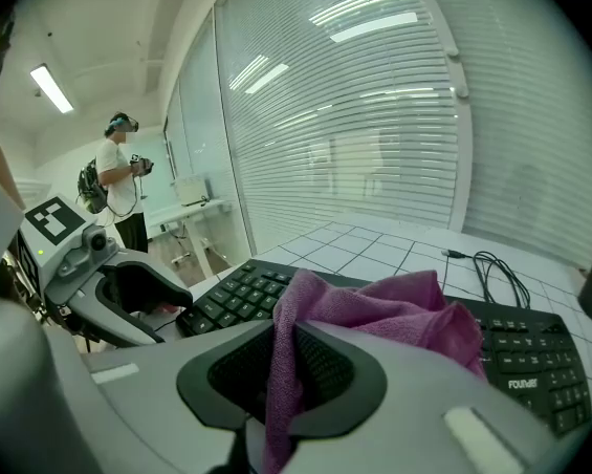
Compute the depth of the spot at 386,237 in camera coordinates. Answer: 32.1 cm
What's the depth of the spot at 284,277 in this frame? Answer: 18.6 cm
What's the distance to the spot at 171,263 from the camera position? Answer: 179.5 cm
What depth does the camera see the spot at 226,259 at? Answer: 172.0 cm
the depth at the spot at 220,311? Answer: 14.2 cm
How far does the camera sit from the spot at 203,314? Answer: 14.0 cm
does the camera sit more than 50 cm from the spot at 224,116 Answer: Yes
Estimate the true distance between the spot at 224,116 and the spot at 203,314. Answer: 114.0 cm
